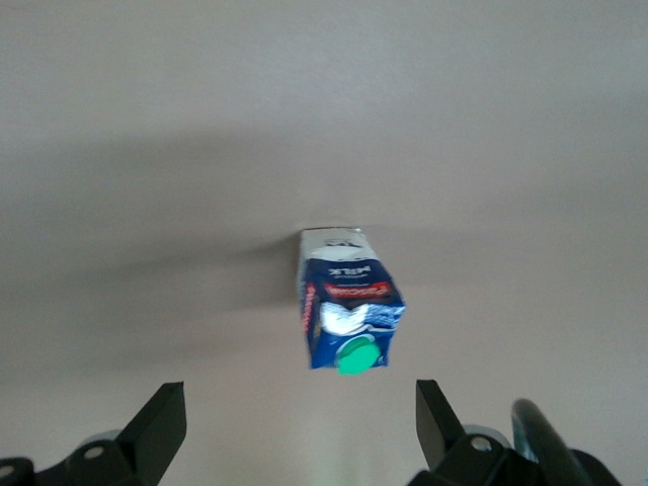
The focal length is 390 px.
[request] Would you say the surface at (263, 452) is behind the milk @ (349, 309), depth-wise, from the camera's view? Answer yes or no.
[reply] Yes.
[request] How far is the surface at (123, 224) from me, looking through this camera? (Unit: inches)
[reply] Somewhere near 17.2 inches.
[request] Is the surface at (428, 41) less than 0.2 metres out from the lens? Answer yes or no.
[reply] No.
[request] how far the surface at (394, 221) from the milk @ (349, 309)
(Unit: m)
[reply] roughly 0.222 metres
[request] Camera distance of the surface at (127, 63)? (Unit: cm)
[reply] That's 38.6 centimetres.
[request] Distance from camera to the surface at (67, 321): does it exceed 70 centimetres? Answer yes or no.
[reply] No.
